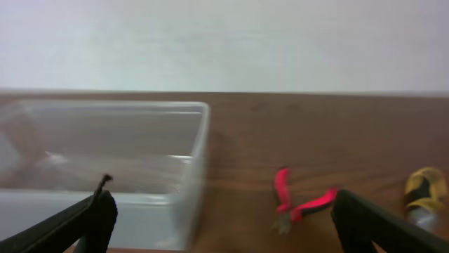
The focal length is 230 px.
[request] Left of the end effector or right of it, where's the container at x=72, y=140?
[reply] left
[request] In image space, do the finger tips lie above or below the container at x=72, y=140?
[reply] Below
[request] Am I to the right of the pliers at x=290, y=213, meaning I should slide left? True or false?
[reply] False
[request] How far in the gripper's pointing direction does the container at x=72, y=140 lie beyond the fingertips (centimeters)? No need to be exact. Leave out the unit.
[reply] 27
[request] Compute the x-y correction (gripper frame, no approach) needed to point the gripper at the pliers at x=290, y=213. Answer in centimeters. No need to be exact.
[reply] right by 9; down by 15
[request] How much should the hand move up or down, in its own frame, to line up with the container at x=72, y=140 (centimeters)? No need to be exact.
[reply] down by 11
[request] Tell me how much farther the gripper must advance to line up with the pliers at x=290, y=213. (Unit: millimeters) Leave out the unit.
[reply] 144
